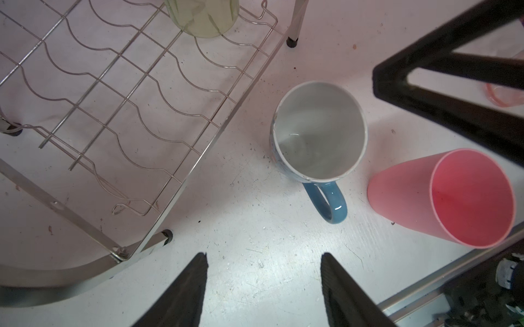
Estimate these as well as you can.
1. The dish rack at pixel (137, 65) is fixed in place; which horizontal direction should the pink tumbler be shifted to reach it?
left
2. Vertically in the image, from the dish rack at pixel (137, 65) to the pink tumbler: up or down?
down
